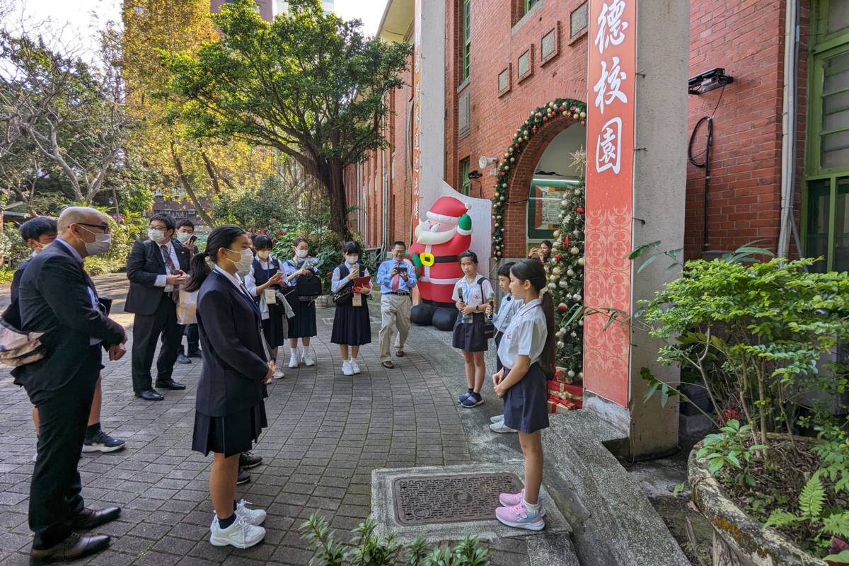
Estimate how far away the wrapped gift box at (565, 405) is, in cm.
481.6
